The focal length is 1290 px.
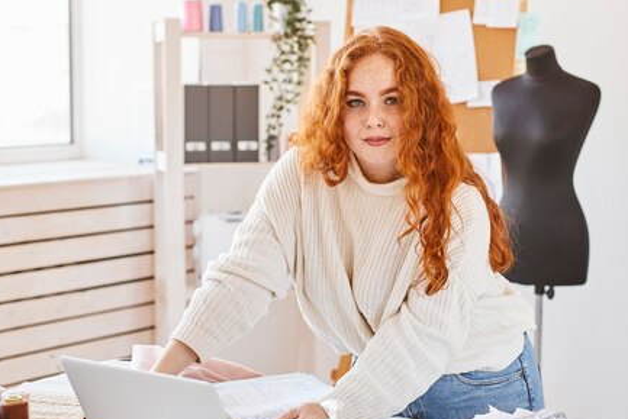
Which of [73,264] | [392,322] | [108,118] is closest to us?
[392,322]

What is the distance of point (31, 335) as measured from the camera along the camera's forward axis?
4387 mm

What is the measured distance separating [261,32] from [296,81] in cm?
24

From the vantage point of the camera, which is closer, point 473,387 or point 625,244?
point 473,387

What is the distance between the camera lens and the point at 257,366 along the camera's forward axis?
4.75m

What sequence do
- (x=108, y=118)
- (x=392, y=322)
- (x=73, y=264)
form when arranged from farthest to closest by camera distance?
(x=108, y=118) → (x=73, y=264) → (x=392, y=322)

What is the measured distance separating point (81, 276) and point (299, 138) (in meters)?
2.14

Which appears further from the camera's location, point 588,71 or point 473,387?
point 588,71

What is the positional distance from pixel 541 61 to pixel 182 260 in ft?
4.87

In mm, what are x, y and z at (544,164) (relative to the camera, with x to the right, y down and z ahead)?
(696, -136, 3886)

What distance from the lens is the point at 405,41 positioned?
2486 millimetres

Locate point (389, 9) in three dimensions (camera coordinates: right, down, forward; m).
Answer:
(0.26, -0.69, 4.48)

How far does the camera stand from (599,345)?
461cm

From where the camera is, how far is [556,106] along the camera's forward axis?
12.8 ft

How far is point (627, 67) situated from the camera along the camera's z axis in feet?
14.7

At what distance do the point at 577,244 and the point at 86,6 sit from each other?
7.99ft

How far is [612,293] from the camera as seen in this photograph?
4571mm

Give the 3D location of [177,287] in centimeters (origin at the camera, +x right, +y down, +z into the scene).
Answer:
(-49, 28, 460)

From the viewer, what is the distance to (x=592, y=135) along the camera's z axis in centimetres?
458

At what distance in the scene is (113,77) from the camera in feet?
17.3

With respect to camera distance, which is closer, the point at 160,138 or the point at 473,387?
the point at 473,387

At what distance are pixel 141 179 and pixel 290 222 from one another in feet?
7.29

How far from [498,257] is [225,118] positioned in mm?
2181
